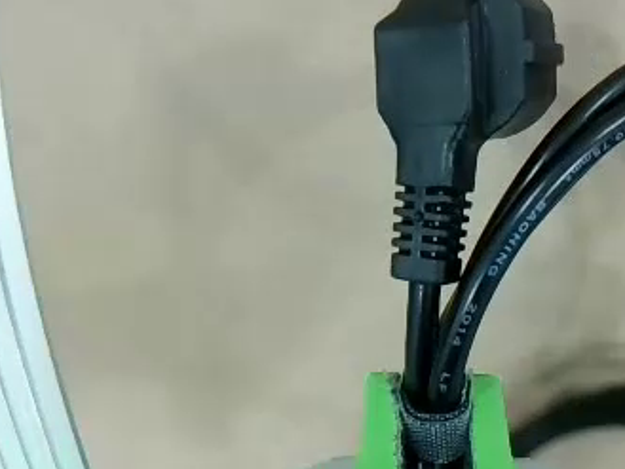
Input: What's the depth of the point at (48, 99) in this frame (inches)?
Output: 10.7 inches
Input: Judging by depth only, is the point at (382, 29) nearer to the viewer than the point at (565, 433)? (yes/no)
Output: yes
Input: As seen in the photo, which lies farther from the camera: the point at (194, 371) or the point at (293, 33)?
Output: the point at (194, 371)
